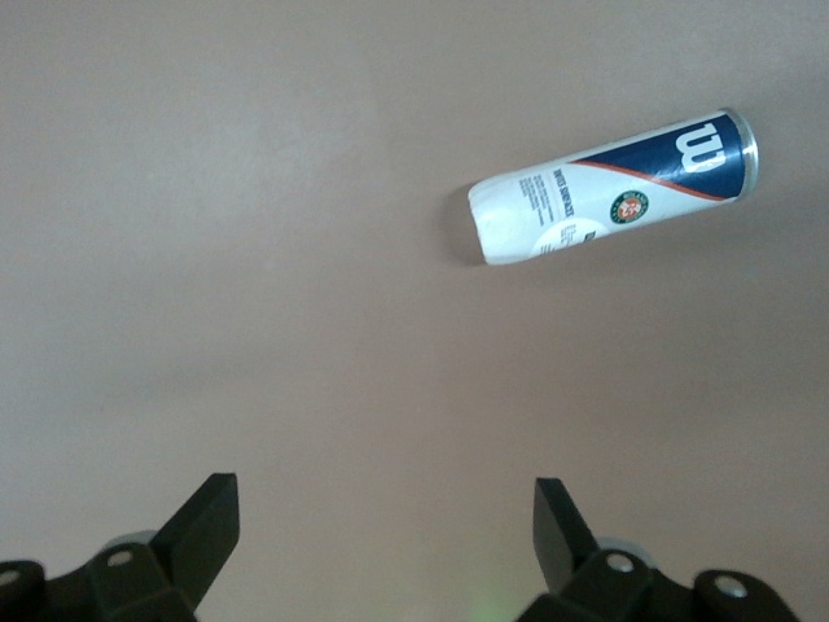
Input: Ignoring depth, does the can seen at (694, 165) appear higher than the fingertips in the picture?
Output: Yes.
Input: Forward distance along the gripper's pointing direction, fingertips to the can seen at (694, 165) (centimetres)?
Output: 22.5 centimetres along the approach axis.
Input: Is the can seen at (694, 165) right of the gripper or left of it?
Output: Right, judging by the image.
